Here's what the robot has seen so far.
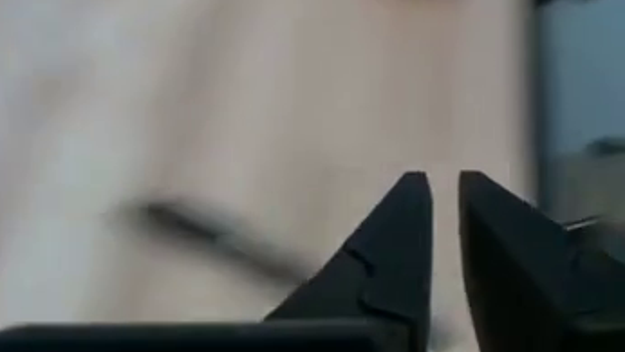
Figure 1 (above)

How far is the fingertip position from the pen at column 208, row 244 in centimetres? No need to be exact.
Something like 15 centimetres.
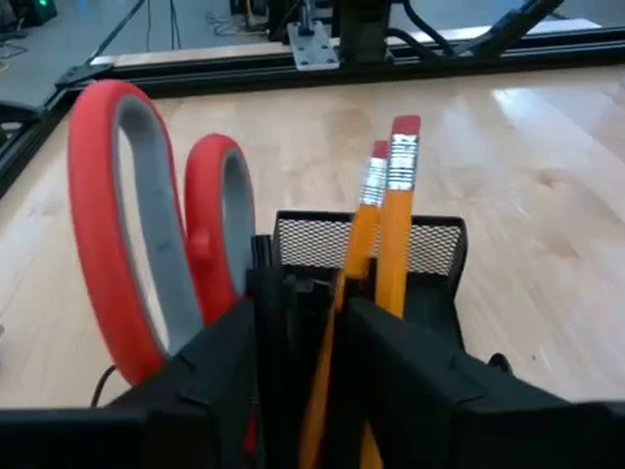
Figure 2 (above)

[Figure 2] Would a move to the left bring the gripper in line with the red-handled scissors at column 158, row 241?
Yes
